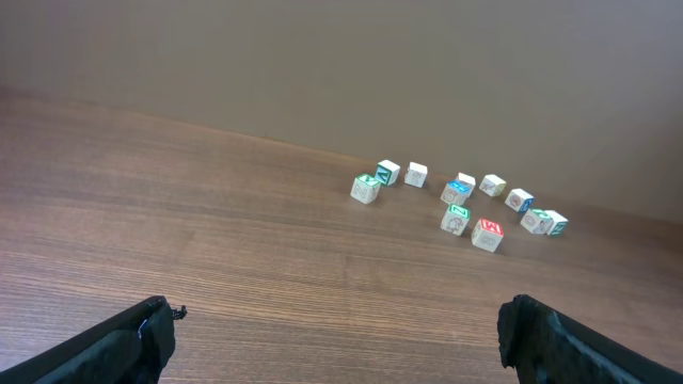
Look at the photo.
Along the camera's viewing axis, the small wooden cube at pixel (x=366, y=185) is 19.5 in out.
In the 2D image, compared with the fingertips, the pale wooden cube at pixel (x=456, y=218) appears higher.
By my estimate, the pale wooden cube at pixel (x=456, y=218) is 19.1 in from the camera.
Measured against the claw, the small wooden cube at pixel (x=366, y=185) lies right.
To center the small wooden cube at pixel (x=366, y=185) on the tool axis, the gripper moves 1.3 in to the right and 5.3 in down.
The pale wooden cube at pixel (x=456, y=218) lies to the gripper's right.
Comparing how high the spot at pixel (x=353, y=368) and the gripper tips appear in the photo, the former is lower.
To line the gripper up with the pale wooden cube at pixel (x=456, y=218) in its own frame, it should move 6.3 in to the right and 6.8 in down.
